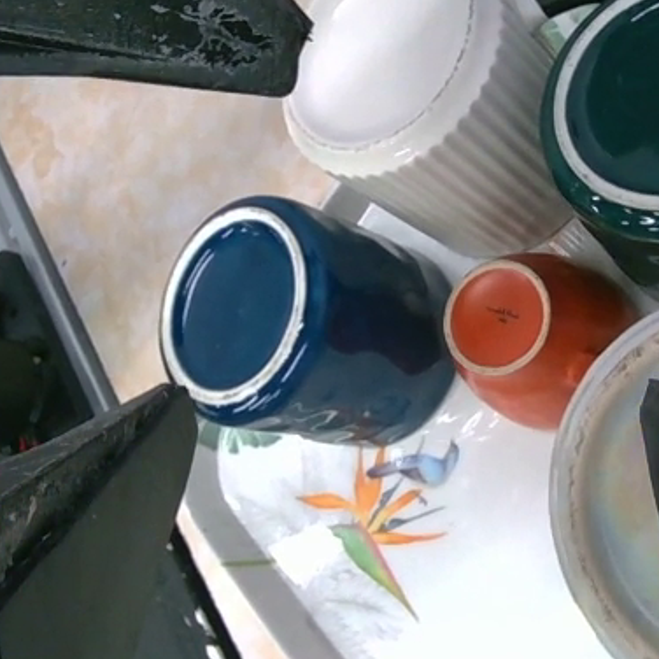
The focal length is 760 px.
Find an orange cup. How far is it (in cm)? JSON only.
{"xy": [537, 309], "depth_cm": 23.9}
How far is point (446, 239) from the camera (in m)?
0.287
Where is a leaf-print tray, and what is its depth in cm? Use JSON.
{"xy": [396, 570], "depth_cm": 30.5}
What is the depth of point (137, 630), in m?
0.123
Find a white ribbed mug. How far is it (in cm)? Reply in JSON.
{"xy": [412, 102], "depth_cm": 22.7}
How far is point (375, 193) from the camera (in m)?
0.250
